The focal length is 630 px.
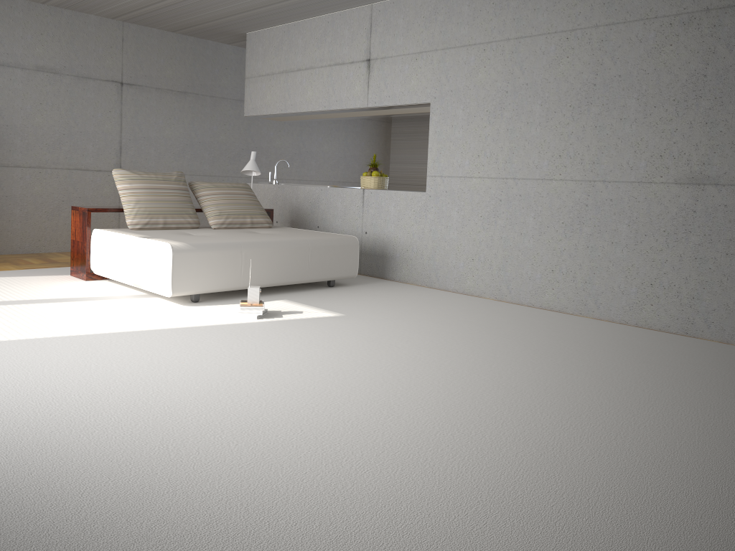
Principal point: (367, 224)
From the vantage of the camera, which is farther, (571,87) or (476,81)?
(476,81)

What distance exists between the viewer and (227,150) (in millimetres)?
10011

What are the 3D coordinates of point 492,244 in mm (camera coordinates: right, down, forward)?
(1218, 191, 6207)

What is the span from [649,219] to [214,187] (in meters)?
4.43

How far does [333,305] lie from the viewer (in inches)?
219

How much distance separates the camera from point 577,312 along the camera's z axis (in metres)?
5.59

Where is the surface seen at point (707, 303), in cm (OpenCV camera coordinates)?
(260, 60, 485)

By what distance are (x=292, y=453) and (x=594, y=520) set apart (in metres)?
1.13

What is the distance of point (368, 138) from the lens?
40.1ft

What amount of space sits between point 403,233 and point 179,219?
2380mm

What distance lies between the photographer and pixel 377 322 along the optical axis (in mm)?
4945

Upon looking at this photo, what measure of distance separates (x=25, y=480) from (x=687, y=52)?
5.08m

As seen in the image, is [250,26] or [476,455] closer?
[476,455]

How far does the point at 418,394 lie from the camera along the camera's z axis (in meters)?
3.27

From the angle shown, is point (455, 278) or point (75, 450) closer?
point (75, 450)

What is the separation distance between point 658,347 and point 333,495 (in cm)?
322

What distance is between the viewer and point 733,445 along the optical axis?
278cm

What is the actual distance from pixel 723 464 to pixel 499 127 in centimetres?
404

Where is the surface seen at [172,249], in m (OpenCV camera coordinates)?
(-1.57, 0.20, 5.13)

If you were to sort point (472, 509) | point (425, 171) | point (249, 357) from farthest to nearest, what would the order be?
point (425, 171) > point (249, 357) > point (472, 509)

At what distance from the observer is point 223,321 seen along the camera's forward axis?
4732mm

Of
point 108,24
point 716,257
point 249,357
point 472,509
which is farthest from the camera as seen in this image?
point 108,24

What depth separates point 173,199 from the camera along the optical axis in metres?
6.55
